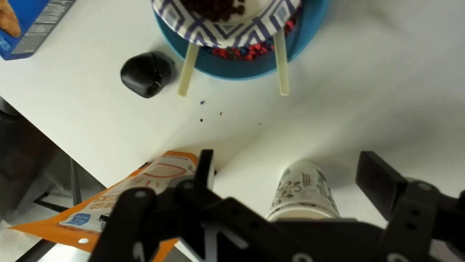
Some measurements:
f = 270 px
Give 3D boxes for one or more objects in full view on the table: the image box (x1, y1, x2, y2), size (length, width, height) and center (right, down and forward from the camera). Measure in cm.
- black plastic object: [120, 52, 171, 98]; [5.1, 4.7, 5.0]; [-10.4, -7.6, 34.7] cm

